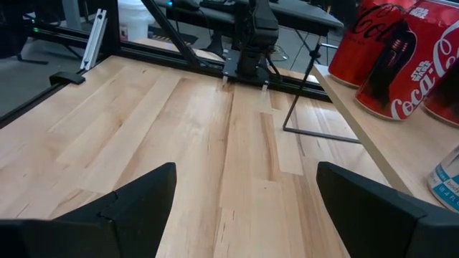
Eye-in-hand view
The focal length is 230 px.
the red can at (417, 58) left/right of gripper	right
the red can at (417, 58) depth along approach from the fingertips (cm)	14.6
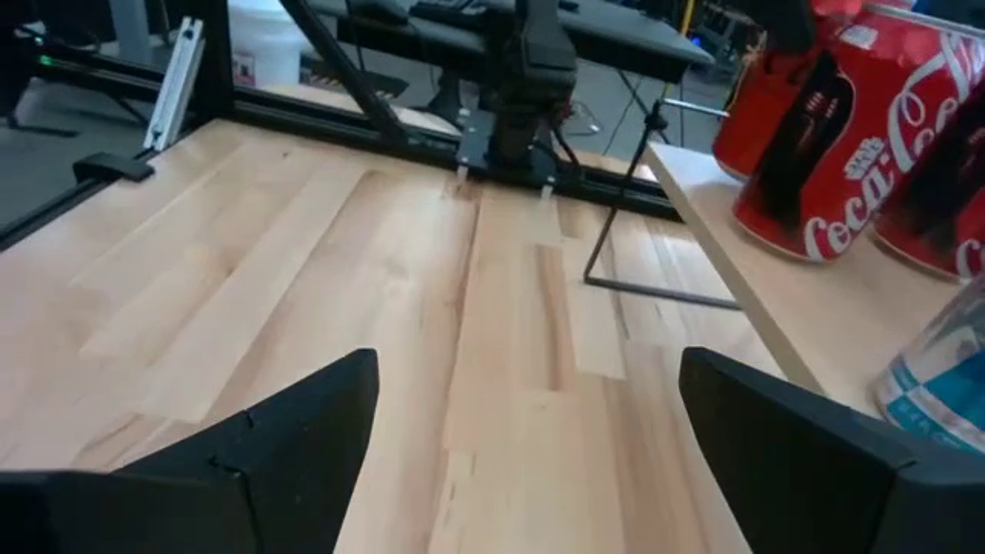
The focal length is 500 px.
the red can at (894, 76) left/right of gripper	right
the red can at (894, 76) depth along approach from the fingertips (cm)	14.4
